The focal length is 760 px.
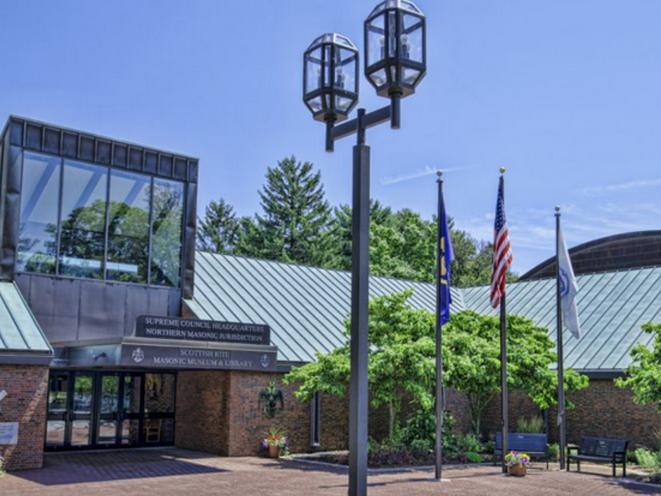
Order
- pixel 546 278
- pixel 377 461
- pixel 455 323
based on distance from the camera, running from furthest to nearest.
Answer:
pixel 546 278, pixel 455 323, pixel 377 461

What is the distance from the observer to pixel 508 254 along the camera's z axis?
18.3 meters

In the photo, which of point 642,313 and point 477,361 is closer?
point 477,361

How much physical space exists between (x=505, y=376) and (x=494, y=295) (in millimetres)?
1990

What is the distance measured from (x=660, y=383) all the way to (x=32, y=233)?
16.8 m

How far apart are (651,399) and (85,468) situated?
1351cm

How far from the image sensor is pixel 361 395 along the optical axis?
6869 millimetres

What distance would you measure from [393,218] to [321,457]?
39.3m

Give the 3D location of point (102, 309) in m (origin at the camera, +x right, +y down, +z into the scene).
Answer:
(-6.77, 1.81, 22.48)

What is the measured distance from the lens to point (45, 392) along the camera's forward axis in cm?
1819

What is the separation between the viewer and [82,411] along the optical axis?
22.4 meters

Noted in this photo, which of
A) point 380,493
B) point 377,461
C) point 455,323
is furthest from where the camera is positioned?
point 455,323

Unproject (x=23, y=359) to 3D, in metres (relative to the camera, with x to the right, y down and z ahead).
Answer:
(-7.18, 2.61, 17.72)

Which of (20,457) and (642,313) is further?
(642,313)

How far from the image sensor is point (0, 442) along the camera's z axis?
17309mm

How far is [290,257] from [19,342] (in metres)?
41.4

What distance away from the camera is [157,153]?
23.9 meters

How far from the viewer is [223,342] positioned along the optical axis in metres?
20.1

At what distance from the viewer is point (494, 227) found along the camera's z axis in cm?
1878

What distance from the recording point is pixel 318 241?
58.8m

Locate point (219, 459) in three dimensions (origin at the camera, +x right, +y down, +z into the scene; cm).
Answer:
(-303, 577, 2075)

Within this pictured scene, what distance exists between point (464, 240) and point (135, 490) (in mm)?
51561
